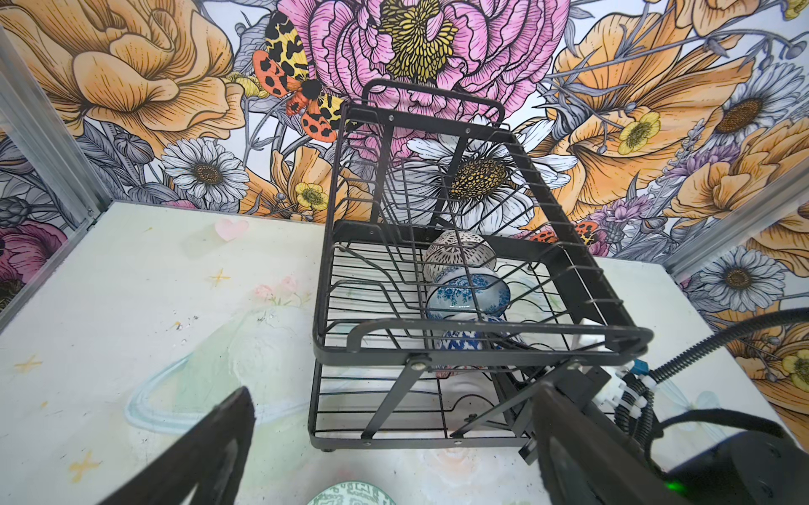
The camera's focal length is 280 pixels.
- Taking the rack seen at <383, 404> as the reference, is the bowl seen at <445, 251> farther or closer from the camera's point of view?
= farther
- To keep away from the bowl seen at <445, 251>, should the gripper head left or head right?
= left
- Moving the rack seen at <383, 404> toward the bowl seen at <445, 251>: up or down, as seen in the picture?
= up
